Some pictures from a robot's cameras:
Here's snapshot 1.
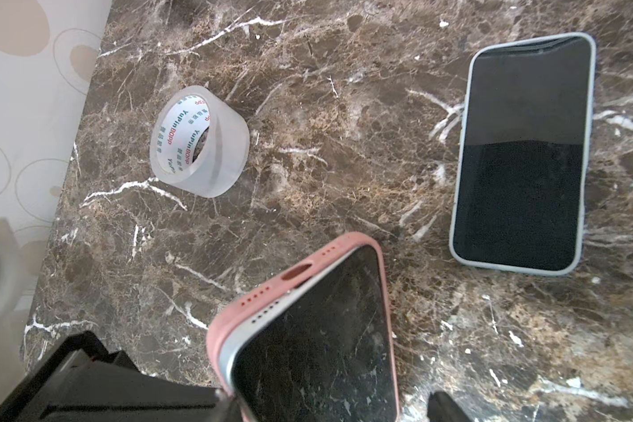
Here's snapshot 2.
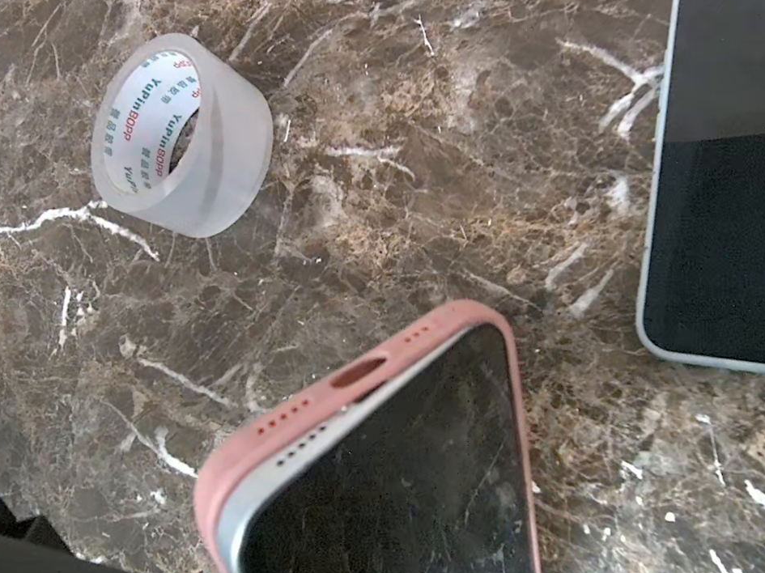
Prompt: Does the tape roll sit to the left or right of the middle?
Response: Left.

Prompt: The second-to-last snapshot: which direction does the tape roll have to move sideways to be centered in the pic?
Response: Right.

